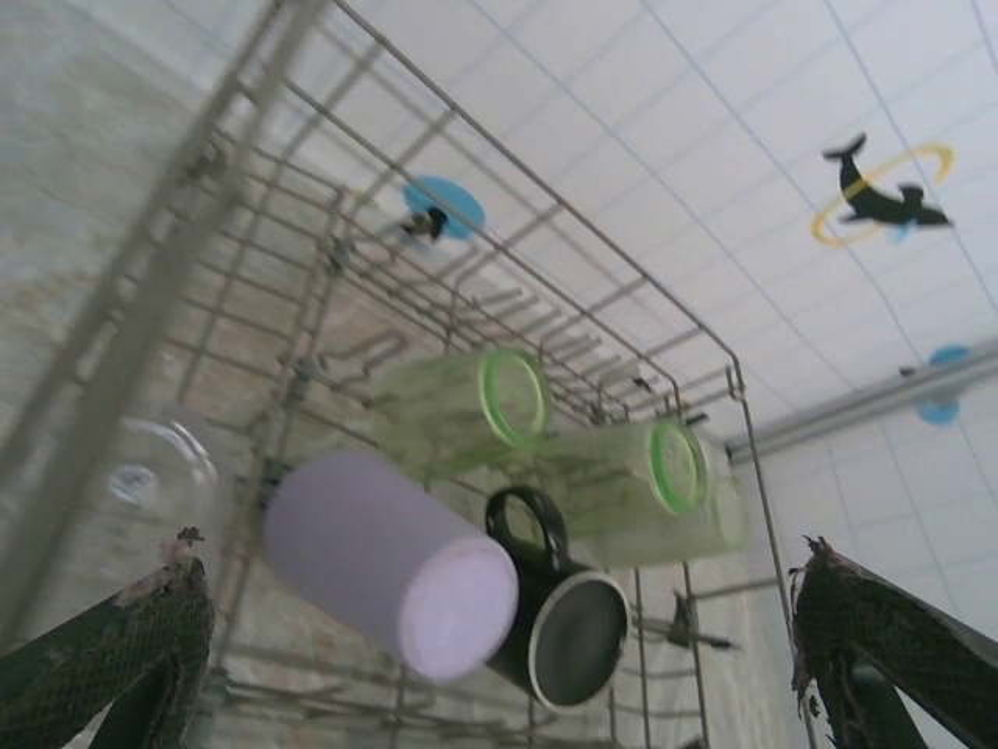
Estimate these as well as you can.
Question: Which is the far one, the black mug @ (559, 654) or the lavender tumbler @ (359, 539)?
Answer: the black mug

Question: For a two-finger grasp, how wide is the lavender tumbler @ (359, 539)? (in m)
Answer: 0.066 metres

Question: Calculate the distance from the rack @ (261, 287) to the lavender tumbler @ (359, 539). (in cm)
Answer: 22.8 centimetres

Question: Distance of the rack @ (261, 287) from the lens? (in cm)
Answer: 42.4 centimetres

